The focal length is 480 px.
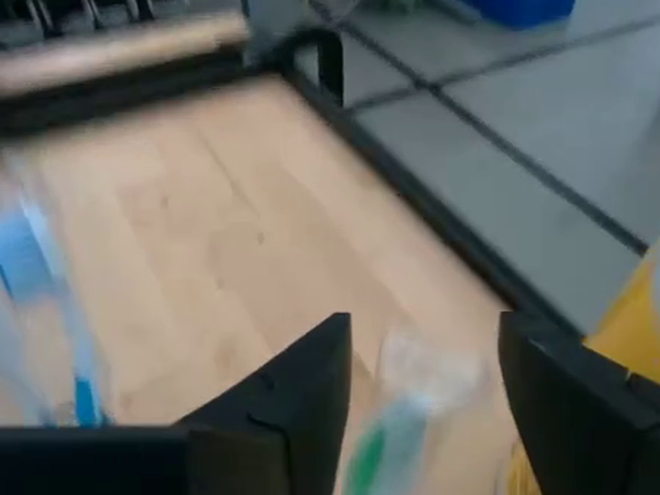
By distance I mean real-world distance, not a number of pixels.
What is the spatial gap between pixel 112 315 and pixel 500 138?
1.849 m

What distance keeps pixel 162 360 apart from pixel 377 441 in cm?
14.8

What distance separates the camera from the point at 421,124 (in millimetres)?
1992

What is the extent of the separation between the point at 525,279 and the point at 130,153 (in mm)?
374

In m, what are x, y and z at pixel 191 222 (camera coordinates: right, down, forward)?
(-0.112, -0.021, 0.405)

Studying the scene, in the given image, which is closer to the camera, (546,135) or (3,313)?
(3,313)

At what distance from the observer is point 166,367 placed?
1.038ft

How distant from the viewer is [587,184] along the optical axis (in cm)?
170.1

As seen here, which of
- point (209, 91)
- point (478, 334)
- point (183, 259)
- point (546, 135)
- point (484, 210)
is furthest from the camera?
point (546, 135)

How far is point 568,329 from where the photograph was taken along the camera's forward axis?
0.300 meters

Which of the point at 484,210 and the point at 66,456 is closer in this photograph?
the point at 66,456

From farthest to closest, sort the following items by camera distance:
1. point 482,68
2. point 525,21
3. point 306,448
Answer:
1. point 525,21
2. point 482,68
3. point 306,448

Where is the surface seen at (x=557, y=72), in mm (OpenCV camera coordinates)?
(1142, -878, 2270)

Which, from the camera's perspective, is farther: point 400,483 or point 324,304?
point 324,304

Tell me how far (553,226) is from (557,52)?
138.1 cm

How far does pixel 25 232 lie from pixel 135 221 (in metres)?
0.083

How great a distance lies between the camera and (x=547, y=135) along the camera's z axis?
1.916m

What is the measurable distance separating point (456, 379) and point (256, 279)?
0.529 ft

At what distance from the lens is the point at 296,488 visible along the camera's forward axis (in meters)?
0.063

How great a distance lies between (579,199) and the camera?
1647mm

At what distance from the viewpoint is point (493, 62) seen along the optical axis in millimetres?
2343

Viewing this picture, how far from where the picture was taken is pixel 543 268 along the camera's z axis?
1449mm

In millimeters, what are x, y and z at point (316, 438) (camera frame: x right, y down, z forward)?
(-2, 29, 73)
